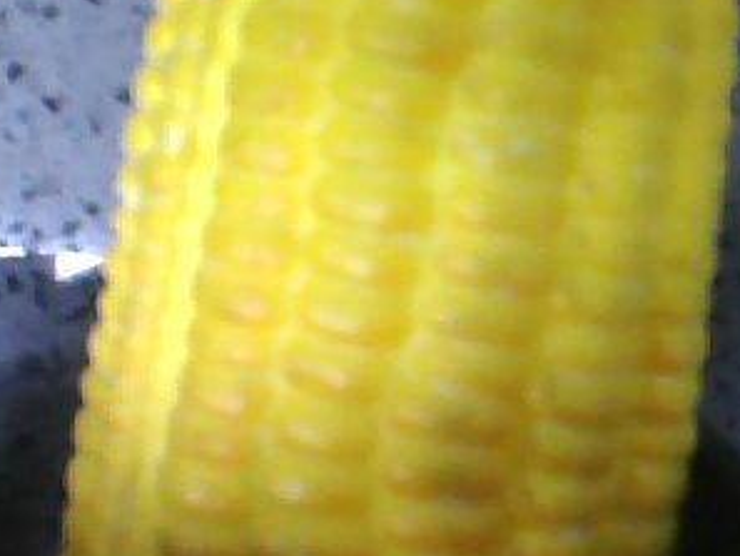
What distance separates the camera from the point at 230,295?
0.088 metres

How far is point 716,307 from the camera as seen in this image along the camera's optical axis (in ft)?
0.451

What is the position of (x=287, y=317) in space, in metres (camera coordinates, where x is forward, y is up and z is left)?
(0.087, -0.003, 0.006)

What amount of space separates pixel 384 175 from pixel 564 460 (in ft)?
0.078

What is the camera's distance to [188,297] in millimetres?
90

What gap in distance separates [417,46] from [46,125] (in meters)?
0.055

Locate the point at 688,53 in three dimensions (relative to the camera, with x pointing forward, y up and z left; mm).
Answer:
(92, 17, -23)

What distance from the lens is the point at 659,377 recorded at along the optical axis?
9.4cm

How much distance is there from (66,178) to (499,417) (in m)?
0.059

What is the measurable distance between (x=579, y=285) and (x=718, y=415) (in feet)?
0.184

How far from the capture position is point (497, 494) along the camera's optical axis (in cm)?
8.8

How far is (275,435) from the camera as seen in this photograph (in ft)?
0.288

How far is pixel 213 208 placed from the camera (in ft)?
0.292

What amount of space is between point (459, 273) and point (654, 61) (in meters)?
0.021

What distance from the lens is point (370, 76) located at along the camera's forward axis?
8.5cm

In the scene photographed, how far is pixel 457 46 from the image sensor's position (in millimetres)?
85

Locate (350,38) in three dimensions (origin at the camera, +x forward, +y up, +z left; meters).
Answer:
(0.085, 0.017, 0.001)
